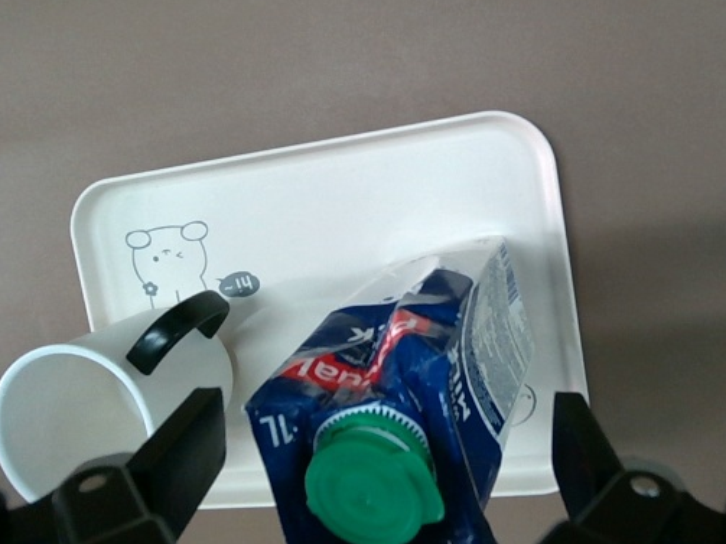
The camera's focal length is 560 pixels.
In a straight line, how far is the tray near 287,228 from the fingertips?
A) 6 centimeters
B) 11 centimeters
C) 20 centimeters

C

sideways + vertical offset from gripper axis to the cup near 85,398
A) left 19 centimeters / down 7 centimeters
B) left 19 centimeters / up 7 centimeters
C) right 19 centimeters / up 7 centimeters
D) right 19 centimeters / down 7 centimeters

A

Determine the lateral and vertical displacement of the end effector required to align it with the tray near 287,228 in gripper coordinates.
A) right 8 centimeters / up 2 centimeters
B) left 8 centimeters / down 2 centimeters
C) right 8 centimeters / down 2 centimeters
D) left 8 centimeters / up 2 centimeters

D

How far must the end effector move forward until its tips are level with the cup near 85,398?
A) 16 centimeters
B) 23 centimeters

A

